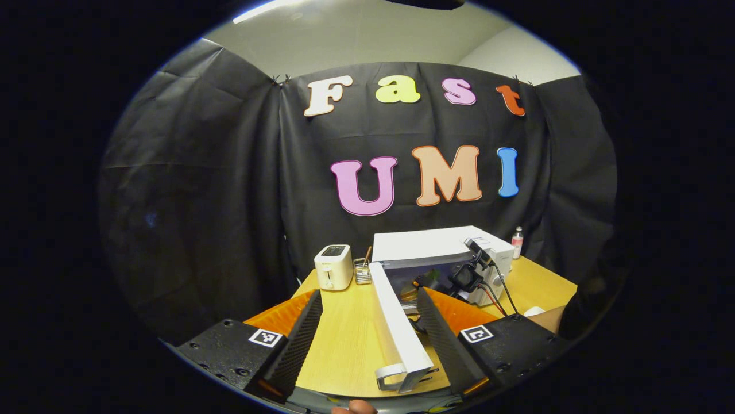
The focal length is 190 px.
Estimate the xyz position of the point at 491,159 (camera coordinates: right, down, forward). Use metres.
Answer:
(0.624, -0.294, 0.729)

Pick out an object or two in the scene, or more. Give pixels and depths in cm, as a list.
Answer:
- small holder [362,271]: 68.9 cm
- microwave oven [442,259]: 40.7 cm
- toaster [333,266]: 61.7 cm
- little bottle [517,241]: 63.3 cm
- table [344,345]: 35.4 cm

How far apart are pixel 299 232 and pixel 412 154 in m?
0.683

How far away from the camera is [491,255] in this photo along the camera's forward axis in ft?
1.280

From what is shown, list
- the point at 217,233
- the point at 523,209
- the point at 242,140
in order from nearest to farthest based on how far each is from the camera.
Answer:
the point at 217,233, the point at 242,140, the point at 523,209

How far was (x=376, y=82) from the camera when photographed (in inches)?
29.18

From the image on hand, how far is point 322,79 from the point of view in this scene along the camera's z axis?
760 mm

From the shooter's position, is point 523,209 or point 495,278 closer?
point 495,278

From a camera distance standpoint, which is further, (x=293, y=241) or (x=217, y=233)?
(x=293, y=241)

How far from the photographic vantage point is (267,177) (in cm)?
76.0

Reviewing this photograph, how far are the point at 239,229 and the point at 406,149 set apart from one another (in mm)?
801

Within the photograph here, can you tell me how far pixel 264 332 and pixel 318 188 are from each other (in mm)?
827

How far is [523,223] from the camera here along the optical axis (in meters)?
0.727

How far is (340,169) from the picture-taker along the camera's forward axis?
82.0 cm

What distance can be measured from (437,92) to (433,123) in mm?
232

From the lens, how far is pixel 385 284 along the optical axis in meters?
0.323

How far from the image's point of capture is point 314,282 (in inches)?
27.55

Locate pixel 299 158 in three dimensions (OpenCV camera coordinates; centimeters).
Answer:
(-33.4, -29.8, 83.4)
